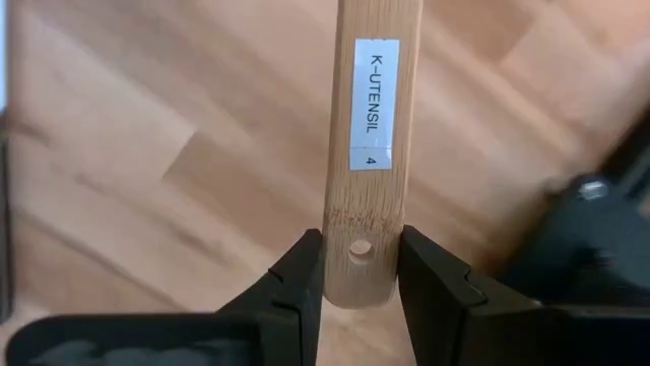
Point <118, 31> is at a depth of 17.2 centimeters.
Relative to the camera, point <332, 187> sits at a depth of 9.4 centimeters.
Point <289, 144> sits 18.5 centimeters from the camera.
The offset in depth of point <192, 282> relative to point <416, 241> is 9.8 centimeters.
As the crow flies, point <473, 135> to point <118, 31> is 20.4 centimeters.
